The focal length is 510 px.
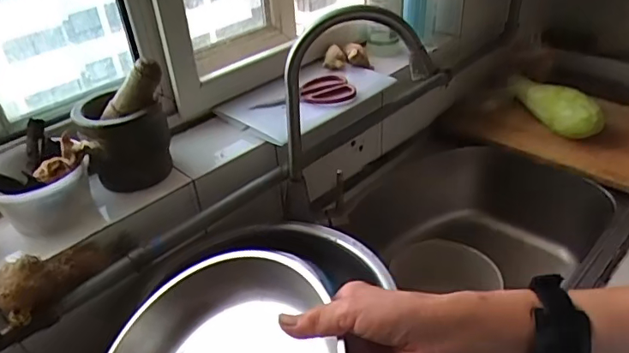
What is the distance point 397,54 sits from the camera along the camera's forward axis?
3.015 ft

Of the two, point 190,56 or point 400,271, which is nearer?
point 190,56

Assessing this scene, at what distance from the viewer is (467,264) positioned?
0.783 meters

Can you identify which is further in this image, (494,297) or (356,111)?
(356,111)

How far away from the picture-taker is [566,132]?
92.3 centimetres

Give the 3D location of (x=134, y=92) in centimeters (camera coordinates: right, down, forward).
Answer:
(-21.1, -9.8, 59.4)

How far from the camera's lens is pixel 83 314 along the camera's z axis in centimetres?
62.0

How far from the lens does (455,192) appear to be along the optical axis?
1059mm

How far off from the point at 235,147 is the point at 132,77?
21.4 centimetres

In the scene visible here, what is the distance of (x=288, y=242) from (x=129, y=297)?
21.3 centimetres

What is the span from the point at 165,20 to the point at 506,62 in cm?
68.9

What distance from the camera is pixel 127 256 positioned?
22.69 inches

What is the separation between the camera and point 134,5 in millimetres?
659

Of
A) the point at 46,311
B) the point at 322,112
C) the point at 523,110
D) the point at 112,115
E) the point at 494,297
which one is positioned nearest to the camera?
the point at 494,297

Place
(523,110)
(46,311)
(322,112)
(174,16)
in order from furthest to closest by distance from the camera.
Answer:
(523,110)
(322,112)
(174,16)
(46,311)

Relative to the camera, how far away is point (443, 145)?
1.005 m

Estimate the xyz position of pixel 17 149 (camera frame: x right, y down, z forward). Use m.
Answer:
(-0.354, -0.032, 0.604)

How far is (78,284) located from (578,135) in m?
0.844

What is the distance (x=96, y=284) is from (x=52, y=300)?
0.148 feet

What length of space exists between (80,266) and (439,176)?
0.707 m

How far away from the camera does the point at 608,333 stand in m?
0.332

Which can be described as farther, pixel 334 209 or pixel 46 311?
pixel 334 209

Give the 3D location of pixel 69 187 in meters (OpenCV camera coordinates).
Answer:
(-0.271, 0.012, 0.560)
